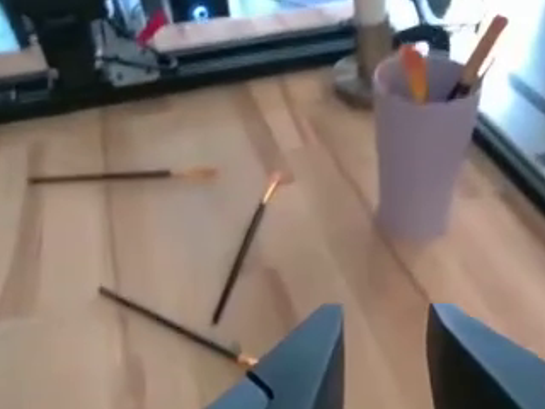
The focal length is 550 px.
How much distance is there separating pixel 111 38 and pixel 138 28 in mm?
39

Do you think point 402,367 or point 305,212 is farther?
point 305,212

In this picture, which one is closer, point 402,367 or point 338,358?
point 338,358

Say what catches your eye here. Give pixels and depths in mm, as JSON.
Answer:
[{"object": "lilac cup", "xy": [419, 140], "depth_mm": 377}]

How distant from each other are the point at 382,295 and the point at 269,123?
0.848ft

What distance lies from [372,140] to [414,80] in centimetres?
21.3

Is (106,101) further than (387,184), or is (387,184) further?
(106,101)

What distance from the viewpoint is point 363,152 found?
0.540 m

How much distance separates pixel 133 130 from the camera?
0.605 m

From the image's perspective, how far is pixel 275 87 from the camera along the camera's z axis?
0.651 meters

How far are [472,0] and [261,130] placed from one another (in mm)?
2676

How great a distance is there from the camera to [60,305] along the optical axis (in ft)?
1.398

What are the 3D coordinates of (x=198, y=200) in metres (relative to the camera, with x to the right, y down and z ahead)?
(-0.064, -0.003, 0.507)

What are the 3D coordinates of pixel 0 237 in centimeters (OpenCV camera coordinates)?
(-22.4, 2.9, 49.2)

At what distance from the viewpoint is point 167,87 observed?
65.3 centimetres

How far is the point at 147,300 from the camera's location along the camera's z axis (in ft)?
1.383

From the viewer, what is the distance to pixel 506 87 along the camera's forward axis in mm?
2272

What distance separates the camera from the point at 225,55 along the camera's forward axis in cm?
69.5
